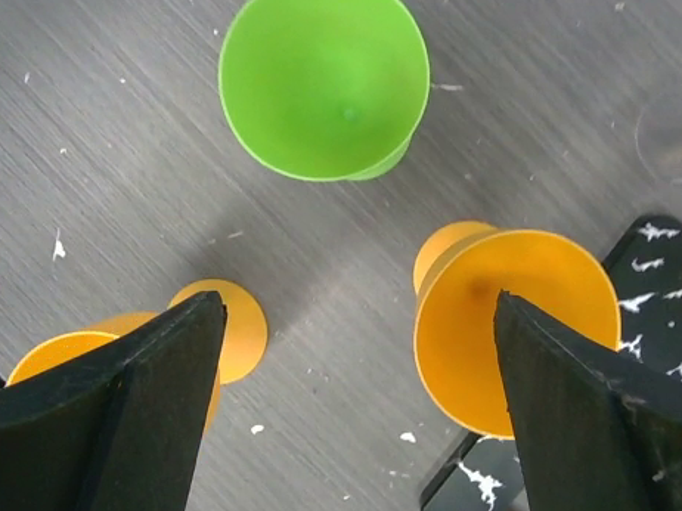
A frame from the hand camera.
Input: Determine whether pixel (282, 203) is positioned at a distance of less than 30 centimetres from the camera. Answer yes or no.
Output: no
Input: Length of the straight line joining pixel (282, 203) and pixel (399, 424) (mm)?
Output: 174 millimetres
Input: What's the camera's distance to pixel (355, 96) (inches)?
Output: 12.7 inches
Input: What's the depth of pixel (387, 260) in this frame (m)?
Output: 0.395 metres
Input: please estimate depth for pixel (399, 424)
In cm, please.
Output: 40.7 centimetres
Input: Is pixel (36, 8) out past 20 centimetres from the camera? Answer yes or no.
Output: yes
